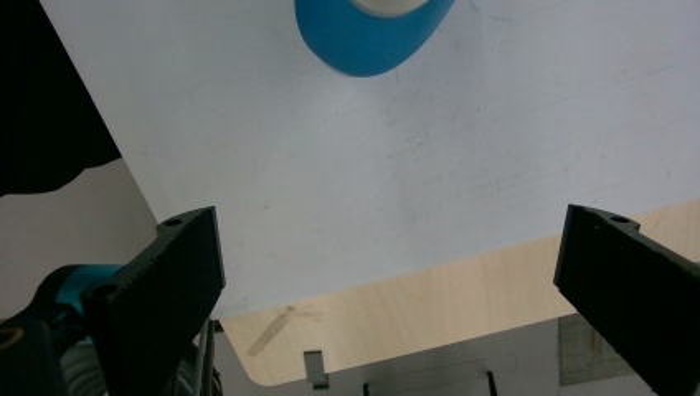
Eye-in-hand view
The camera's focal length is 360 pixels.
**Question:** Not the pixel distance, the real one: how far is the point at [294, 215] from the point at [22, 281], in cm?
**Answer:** 142.5 centimetres

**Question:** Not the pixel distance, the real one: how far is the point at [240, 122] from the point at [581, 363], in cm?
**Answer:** 169.9 centimetres

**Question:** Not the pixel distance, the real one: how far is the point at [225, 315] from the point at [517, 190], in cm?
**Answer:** 30.3 centimetres

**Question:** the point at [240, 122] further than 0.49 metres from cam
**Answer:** no

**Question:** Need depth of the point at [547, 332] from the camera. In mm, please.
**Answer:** 1362 millimetres

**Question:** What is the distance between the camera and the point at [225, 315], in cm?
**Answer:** 35.9 centimetres

